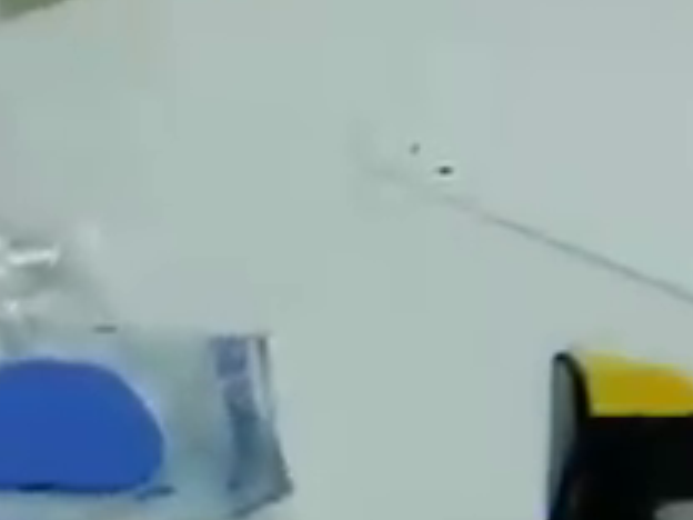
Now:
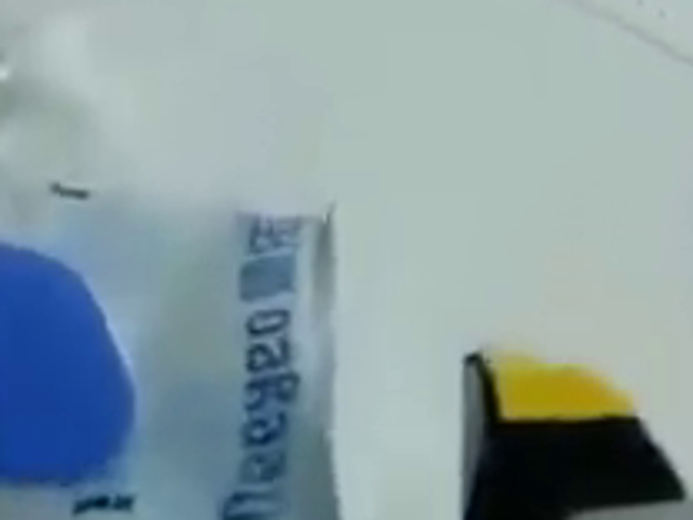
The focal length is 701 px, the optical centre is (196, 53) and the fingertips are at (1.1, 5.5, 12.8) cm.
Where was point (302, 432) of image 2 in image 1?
[265, 442]
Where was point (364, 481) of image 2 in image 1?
[303, 469]
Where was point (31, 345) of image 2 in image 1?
[95, 415]
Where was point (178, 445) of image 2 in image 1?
[194, 461]
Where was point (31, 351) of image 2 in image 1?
[96, 419]
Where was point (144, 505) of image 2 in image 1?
[177, 494]
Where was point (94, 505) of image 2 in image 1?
[148, 494]
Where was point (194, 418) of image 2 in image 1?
[202, 446]
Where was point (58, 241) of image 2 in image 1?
[102, 357]
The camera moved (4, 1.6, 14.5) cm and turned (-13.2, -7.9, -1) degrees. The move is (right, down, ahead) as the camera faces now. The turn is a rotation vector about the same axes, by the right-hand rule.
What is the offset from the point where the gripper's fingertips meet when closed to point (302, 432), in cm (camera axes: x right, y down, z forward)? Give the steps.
Match in image 1: (265, 442)
Lens distortion: too large to triangulate
Depth by eye ≈ 13.6 cm
Right of the camera ≈ 2.3 cm
Down from the camera ≈ 8.3 cm
From the fingertips = (right, down, depth) − fingertips = (2.3, 8.3, 13.6) − (1.1, 5.5, 12.8) = (1.2, 2.8, 0.8) cm
If I closed now, would that point be between the fingertips? no
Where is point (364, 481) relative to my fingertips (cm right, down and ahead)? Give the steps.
Match in image 1: (303, 469)
Lens distortion: too large to triangulate
Depth by eye ≈ 14.5 cm
Right of the camera ≈ 4.1 cm
Down from the camera ≈ 10.5 cm
From the fingertips = (right, down, depth) − fingertips = (4.1, 10.5, 14.5) − (1.1, 5.5, 12.8) = (3.0, 5.0, 1.7) cm
If I closed now, would that point be between the fingertips? no
